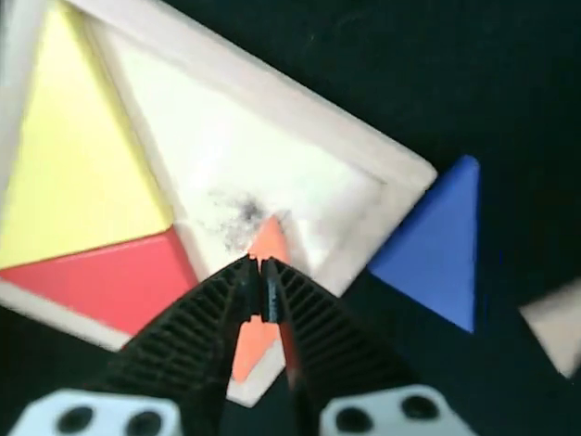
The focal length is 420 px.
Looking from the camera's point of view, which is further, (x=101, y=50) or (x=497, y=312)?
(x=497, y=312)

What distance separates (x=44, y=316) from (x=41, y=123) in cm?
7.8

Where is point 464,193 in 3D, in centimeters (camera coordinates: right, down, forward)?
(5.4, -0.8, 13.0)

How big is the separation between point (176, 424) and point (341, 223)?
8.8 cm

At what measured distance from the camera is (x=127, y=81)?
0.124 m

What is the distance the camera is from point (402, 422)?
0.073 metres

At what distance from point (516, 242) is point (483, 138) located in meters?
0.042

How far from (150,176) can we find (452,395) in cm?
15.4

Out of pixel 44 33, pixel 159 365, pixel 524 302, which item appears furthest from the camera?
pixel 524 302

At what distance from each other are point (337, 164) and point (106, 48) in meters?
0.076

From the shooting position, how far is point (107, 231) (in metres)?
0.146

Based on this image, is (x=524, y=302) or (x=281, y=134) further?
(x=524, y=302)

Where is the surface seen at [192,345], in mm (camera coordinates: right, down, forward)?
(-22, 28, 93)

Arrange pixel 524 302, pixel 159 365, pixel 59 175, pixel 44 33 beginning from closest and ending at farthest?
pixel 159 365 < pixel 44 33 < pixel 59 175 < pixel 524 302

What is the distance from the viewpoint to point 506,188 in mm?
138

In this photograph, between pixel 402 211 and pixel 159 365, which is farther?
pixel 402 211

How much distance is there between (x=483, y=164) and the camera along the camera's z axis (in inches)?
5.29

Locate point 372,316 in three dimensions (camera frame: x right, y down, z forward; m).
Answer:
(0.032, 0.039, 0.165)

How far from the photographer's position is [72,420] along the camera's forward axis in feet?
0.238

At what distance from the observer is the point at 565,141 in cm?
13.0

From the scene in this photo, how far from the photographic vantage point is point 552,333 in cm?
15.4

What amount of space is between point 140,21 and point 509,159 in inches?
4.57

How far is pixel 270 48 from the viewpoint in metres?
0.119
